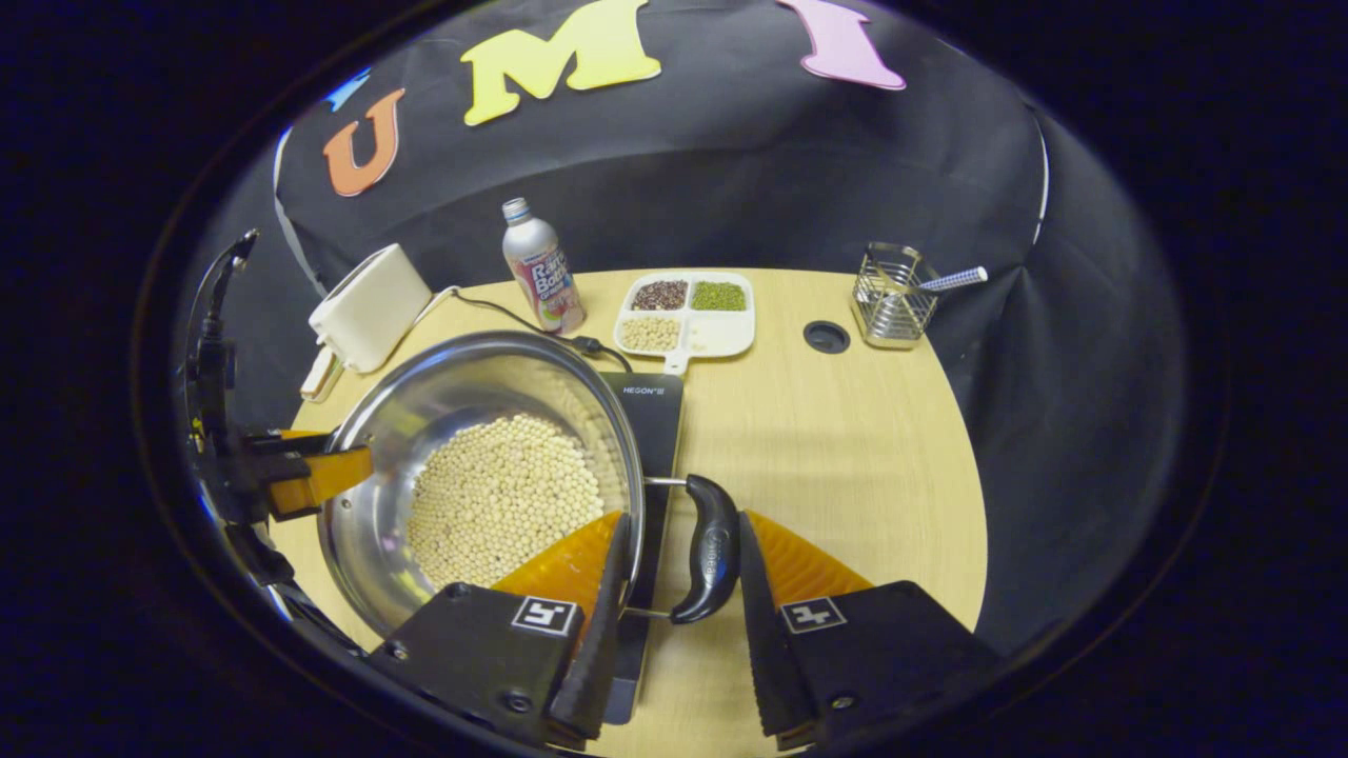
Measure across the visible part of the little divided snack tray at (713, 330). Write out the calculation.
Physical size ≈ 16.2 cm
Edges: (615, 323), (754, 323)
Size in pixels = 754 - 615 = 139 px
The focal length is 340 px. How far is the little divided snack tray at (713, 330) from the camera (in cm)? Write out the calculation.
Distance = focal length · physical size / size in pixels = 340 · 16.2 / 139 = 39.6 cm
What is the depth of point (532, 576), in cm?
8.4
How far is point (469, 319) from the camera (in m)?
0.485
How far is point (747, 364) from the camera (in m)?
0.335
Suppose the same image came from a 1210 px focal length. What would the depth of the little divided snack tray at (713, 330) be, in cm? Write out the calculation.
Distance = focal length · physical size / size in pixels = 1210 · 16.2 / 139 = 141.0 cm
